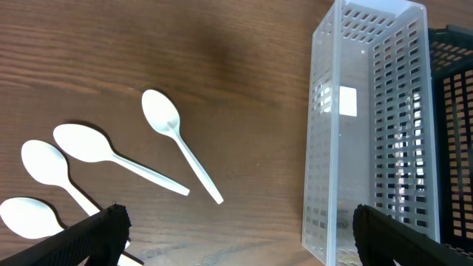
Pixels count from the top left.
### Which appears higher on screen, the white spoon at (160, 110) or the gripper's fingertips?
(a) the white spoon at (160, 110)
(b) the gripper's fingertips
a

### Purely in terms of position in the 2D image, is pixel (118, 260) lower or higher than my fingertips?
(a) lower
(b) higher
a

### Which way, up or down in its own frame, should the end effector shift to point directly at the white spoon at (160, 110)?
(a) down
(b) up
a

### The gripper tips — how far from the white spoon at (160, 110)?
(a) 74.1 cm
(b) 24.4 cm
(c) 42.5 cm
b

